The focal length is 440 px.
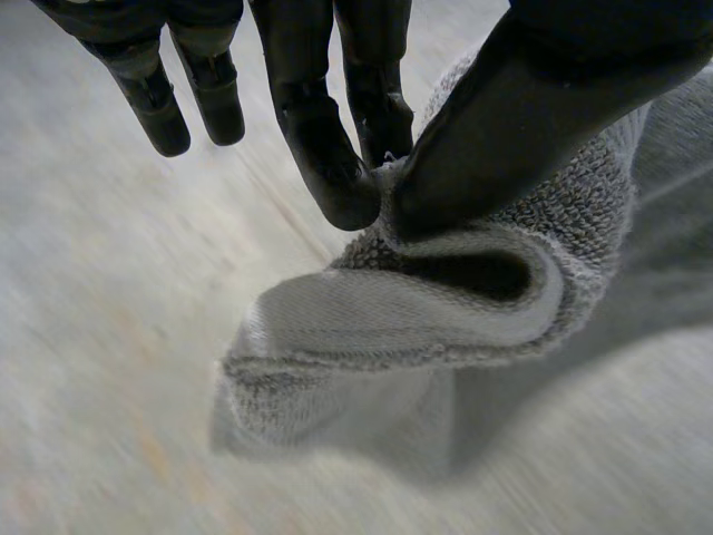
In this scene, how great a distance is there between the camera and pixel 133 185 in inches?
30.19

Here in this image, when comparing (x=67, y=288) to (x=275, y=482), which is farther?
(x=67, y=288)

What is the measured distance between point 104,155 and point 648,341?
38.59 inches

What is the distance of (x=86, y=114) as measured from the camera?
2.796 feet

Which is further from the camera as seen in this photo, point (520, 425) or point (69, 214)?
point (69, 214)

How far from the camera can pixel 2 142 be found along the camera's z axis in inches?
31.68

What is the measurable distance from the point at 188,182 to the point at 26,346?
1.160ft

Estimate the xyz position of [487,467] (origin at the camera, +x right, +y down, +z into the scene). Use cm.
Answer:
(16.9, 25.5, 56.5)

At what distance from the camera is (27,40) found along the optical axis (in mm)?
951

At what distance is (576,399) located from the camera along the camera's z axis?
2.026 ft

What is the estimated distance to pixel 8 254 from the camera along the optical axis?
2.248ft

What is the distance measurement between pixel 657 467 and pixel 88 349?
2.612 feet

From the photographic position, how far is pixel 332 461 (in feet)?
1.831

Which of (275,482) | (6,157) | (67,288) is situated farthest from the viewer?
(6,157)

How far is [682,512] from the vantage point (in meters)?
0.552

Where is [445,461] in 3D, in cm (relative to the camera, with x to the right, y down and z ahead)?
(11.4, 24.8, 56.6)

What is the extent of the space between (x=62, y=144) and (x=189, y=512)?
69.4 centimetres
